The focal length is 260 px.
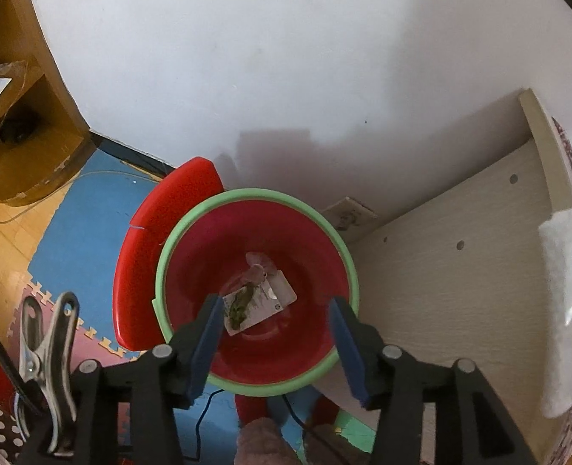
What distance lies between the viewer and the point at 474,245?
0.252 metres

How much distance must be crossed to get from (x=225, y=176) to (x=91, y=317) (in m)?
0.615

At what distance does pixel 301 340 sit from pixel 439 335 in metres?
0.257

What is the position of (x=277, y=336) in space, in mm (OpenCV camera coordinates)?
(-17, 208, 495)

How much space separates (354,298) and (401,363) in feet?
0.780

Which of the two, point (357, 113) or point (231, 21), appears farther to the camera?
point (357, 113)

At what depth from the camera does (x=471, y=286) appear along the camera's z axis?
23.3cm

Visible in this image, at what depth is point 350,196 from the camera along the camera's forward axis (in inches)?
20.27

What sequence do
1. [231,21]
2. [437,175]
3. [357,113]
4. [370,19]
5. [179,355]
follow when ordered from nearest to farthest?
[179,355] → [370,19] → [231,21] → [357,113] → [437,175]

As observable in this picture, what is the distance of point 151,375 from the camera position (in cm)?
6.4

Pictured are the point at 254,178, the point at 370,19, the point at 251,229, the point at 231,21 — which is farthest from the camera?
the point at 254,178

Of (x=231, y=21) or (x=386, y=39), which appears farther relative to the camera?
(x=231, y=21)

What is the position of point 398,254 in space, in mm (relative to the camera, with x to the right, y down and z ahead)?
(189, 37, 411)

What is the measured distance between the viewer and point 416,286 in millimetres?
331

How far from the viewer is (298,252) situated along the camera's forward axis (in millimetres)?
463

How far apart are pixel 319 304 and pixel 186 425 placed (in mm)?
625

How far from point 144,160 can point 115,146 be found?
0.123 meters

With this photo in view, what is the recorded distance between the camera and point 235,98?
1.229ft

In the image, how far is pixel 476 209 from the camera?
0.267 m

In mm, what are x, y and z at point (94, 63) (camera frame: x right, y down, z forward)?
(-393, -354, 346)

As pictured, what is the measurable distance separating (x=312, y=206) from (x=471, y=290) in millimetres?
423

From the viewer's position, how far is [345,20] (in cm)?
20.2

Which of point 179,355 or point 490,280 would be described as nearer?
point 179,355
